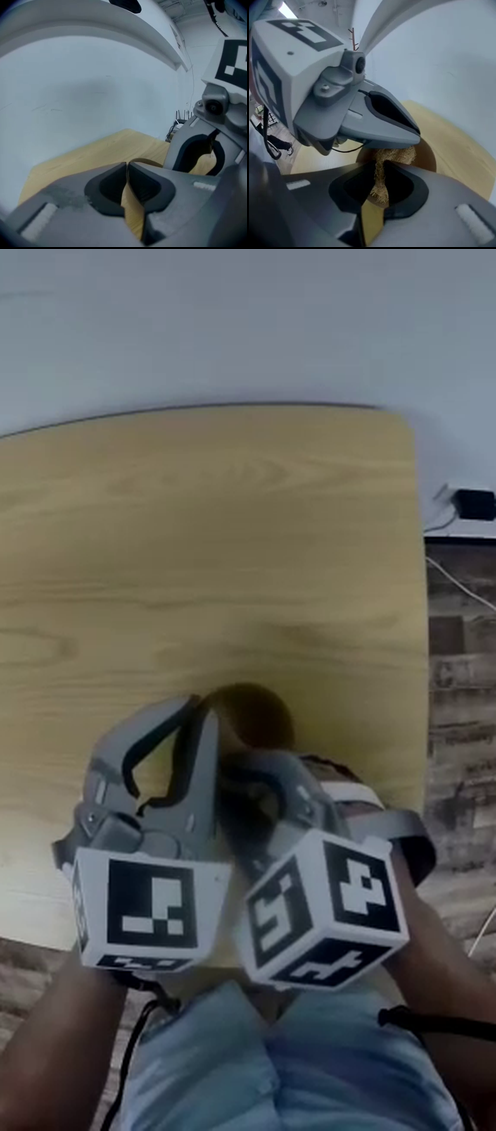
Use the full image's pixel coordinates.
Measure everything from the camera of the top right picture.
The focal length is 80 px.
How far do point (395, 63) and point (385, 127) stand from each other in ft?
2.229

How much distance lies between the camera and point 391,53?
510 mm

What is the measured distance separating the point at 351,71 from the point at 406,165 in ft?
0.386

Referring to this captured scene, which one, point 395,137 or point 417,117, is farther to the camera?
point 417,117

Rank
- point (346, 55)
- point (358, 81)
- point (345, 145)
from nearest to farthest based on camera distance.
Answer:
1. point (346, 55)
2. point (358, 81)
3. point (345, 145)

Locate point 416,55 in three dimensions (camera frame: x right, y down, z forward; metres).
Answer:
(0.241, -0.390, 0.303)

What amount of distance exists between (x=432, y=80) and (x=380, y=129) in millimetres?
406

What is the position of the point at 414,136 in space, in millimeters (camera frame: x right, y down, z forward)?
(62, 19, 102)

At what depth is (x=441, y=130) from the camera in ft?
0.714

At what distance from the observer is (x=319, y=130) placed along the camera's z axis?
5.3cm

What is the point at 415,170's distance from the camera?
0.054 meters

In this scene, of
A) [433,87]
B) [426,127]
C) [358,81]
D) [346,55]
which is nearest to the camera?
[346,55]

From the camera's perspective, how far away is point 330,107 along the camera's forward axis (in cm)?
6.4

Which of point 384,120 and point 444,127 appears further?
point 444,127

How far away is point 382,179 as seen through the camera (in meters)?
0.080

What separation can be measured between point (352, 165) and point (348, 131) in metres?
0.035

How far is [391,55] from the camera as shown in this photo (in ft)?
1.705

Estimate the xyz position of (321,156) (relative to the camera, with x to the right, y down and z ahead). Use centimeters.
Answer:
(-13.9, 8.9, 18.2)

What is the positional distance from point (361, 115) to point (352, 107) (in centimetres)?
1.2

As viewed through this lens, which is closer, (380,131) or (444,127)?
(380,131)

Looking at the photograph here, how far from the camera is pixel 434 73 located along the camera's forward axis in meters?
0.255

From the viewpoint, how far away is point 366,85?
11.2 cm

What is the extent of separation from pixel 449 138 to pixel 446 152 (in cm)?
6.7
